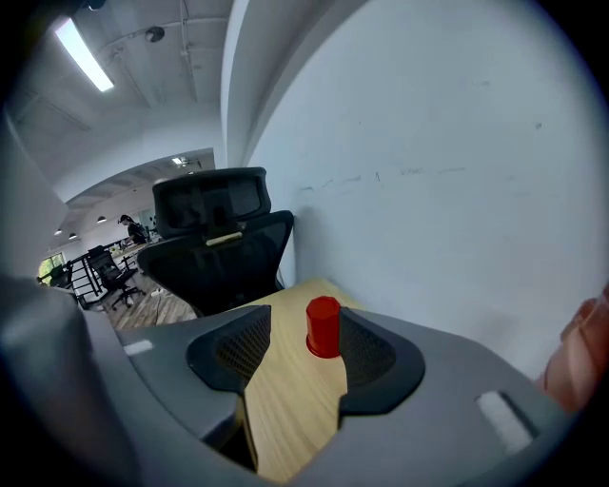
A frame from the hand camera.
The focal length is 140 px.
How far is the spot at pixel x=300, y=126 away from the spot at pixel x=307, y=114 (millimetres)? That's roughly 49 millimetres.
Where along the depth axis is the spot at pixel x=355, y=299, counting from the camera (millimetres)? 325 millimetres.
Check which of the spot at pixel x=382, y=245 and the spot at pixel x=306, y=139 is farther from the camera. The farther one is the spot at pixel x=306, y=139.
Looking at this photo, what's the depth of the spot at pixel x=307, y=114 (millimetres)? About 302 millimetres from the camera.
